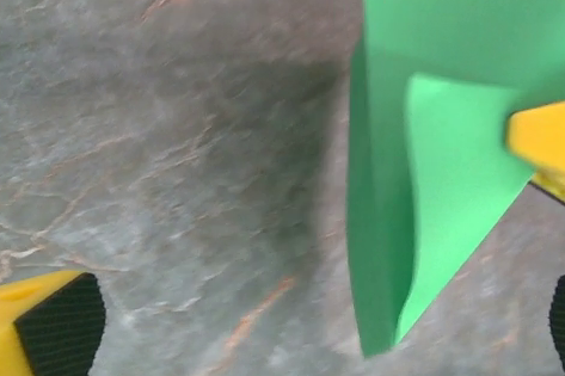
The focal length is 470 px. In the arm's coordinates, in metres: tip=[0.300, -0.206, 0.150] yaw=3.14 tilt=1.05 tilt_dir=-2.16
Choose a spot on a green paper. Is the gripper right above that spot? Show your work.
Green paper: pixel (486, 11)
Where the gripper would land: (93, 294)
Gap right in the picture: about 0.098 m
Gap up in the picture: about 0.111 m
Picture right, in the arm's axes = (cos(yaw), sin(yaw)) = (cos(3.14), sin(3.14)) = (-1.000, 0.002)
Picture up, in the arm's axes = (-sin(yaw), cos(yaw)) = (-0.002, -1.000)
Move = gap right * picture right + gap up * picture up = 0.098 * (-1.000, 0.002) + 0.111 * (-0.002, -1.000) = (-0.098, -0.111) m
New position = tip + move = (0.300, -0.206) + (-0.098, -0.111) = (0.202, -0.317) m
Distance to move = sqrt((-0.098)^2 + (-0.111)^2) = 0.148 m
Lined up (within 0.02 m)? 0.148 >= 0.02, so no
